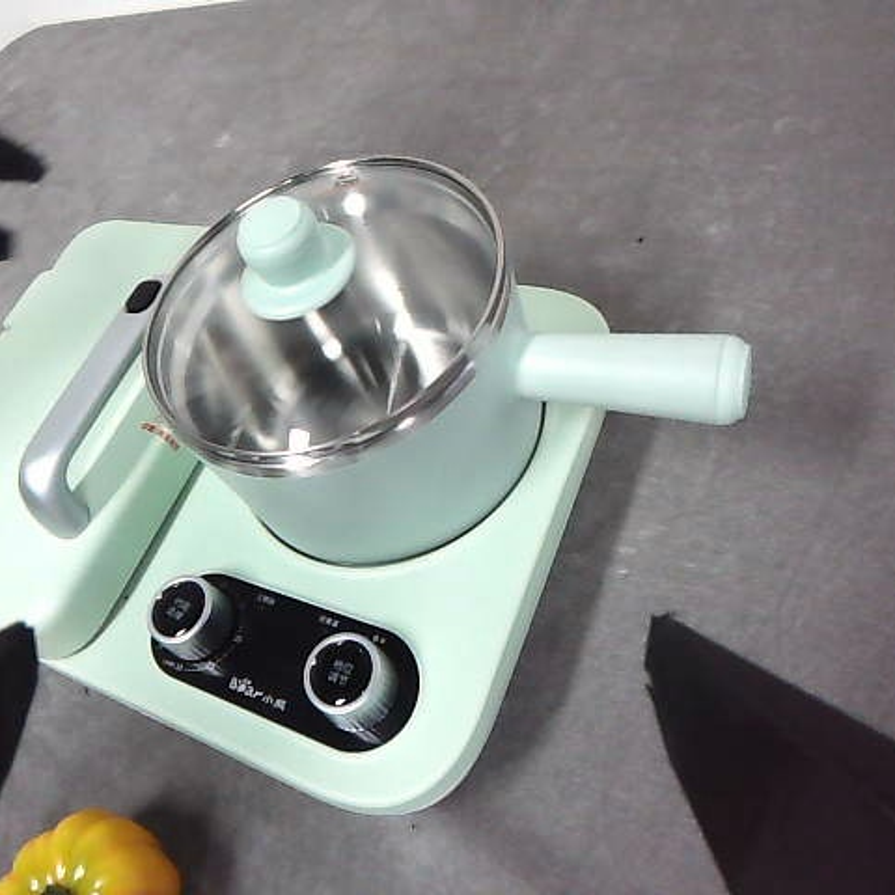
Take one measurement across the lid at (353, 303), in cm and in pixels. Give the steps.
Physical size ~ 15.5 cm
Edge pixels: (158, 405), (499, 227)
Size in pixels = sqrt((499 - 158)**2 + (405 - 227)**2) = 385 px
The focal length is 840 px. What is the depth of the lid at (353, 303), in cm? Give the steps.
Depth = focal length * physical size / size in pixels = 840 * 15.5 / 385 = 33.8 cm
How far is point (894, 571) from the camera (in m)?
0.35
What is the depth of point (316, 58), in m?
0.74
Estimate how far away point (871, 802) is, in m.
0.08
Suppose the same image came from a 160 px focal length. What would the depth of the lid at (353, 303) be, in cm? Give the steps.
Depth = focal length * physical size / size in pixels = 160 * 15.5 / 385 = 6.4 cm
